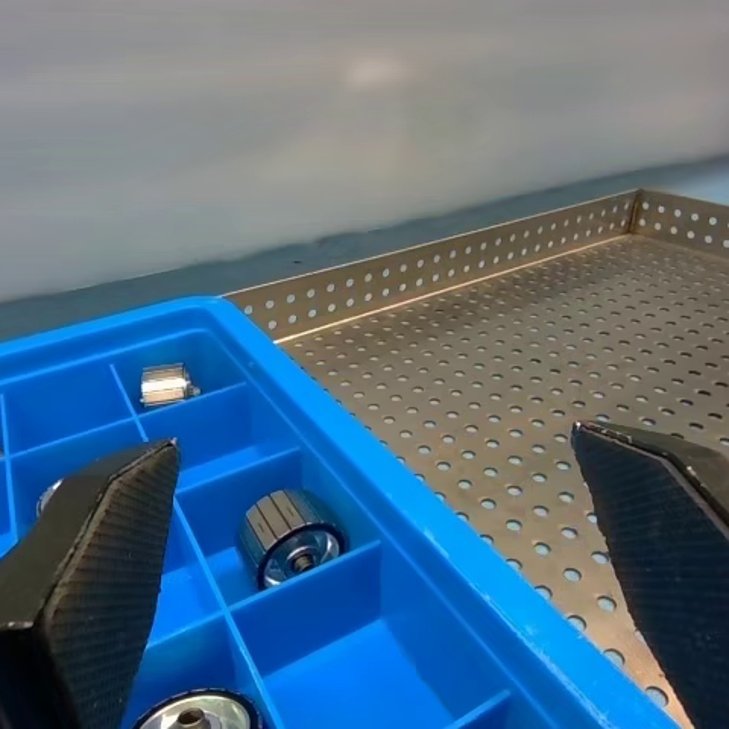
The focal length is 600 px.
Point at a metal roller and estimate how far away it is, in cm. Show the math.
Location: (290, 532)
Opposite edges: (243, 555), (330, 512)
Apparent size = √((330 - 243)² + (555 - 512)²) = 97 px
Real size ≈ 3.4 cm
Distance from the camera = focal length · real size / apparent size = 600 · 3.4 / 97 = 21.0 cm
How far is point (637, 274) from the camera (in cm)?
50.8
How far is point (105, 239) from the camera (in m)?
0.462
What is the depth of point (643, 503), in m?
0.083
